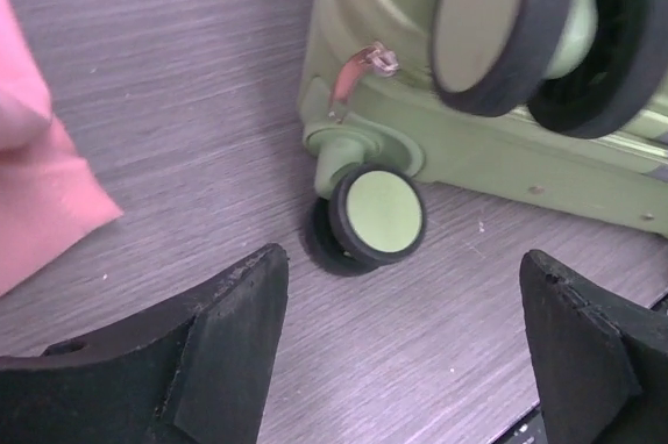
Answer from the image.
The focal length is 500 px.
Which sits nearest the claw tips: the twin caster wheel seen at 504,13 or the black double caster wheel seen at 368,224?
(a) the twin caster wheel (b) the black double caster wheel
(a) the twin caster wheel
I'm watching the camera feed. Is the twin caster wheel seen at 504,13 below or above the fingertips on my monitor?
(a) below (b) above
(b) above
